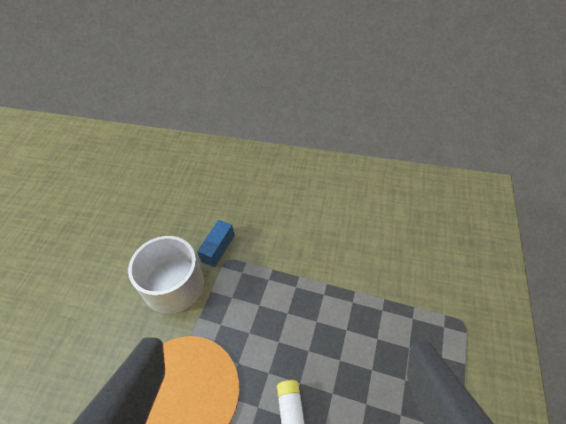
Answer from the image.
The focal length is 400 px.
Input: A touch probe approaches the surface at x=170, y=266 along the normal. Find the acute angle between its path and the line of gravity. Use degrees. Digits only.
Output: 1
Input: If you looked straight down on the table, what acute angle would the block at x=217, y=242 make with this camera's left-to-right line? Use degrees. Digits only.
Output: 66
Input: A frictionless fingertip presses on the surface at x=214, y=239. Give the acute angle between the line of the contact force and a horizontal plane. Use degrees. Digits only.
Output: 90
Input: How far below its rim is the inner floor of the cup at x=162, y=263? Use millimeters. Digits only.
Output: 43
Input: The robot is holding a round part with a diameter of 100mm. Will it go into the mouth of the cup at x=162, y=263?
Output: Nope
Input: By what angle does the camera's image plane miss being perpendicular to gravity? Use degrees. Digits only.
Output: 36
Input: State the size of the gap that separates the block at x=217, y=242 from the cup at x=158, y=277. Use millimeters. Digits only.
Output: 5
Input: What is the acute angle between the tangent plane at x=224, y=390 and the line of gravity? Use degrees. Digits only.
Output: 90
